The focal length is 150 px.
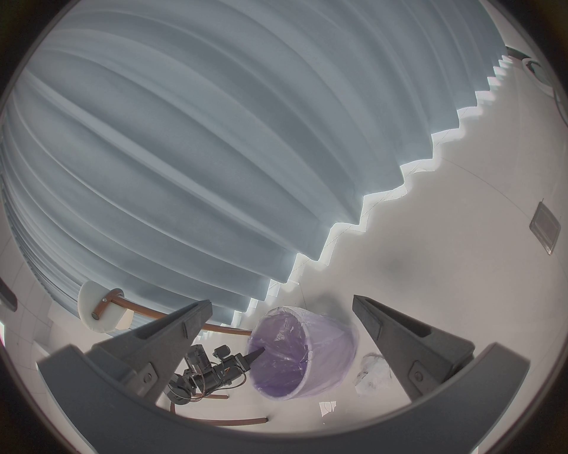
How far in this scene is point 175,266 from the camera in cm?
53.1

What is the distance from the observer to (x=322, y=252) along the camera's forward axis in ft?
2.23

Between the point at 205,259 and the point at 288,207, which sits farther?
the point at 205,259

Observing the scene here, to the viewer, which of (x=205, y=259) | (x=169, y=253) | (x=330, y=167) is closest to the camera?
(x=330, y=167)

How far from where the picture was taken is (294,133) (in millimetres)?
357

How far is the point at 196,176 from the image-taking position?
0.35m

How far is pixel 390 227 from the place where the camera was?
1.586 feet

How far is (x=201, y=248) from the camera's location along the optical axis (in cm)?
48.6

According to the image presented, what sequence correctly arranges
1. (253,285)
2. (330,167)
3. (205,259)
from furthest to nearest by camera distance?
(253,285)
(205,259)
(330,167)

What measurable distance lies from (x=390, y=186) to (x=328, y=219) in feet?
0.91

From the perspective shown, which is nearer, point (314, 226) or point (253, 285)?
point (314, 226)

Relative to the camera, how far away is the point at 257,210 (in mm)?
453

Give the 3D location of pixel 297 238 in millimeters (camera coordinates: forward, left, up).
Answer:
(549, -51, -41)

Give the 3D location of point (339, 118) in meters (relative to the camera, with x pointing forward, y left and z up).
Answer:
(0.351, -0.153, 0.295)

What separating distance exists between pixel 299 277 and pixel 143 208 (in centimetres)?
67.8

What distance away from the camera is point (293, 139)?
0.35 metres

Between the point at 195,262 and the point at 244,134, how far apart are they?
521 millimetres

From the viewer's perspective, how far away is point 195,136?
338 millimetres

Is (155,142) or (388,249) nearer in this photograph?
(155,142)

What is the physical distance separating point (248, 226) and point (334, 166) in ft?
1.22

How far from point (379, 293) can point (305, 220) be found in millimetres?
360

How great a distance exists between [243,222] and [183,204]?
22.0 centimetres

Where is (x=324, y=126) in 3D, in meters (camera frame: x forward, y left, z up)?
(0.384, -0.116, 0.286)
